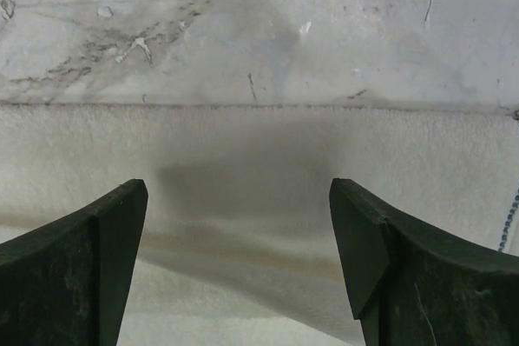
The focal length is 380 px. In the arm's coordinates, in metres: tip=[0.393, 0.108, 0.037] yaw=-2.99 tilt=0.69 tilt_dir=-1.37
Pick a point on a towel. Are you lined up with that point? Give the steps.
Towel: pixel (507, 180)
Spot straight below the gripper: (242, 171)
Gap right in the picture ~ 0.122 m
Gap up in the picture ~ -0.004 m
Picture right, in the arm's axes = (cos(yaw), sin(yaw)) = (cos(-2.99), sin(-2.99)) = (-0.989, -0.151)
Picture up, in the arm's axes = (-sin(yaw), cos(yaw)) = (0.151, -0.989)
Move = gap right * picture right + gap up * picture up = 0.122 * (-0.989, -0.151) + (-0.004) * (0.151, -0.989) = (-0.121, -0.014) m
New position = tip + move = (0.393, 0.108) + (-0.121, -0.014) = (0.272, 0.094) m
Length of the move = sqrt((-0.121)**2 + (-0.014)**2) = 0.122 m
Lined up (within 0.02 m)? 0.122 >= 0.02, so no
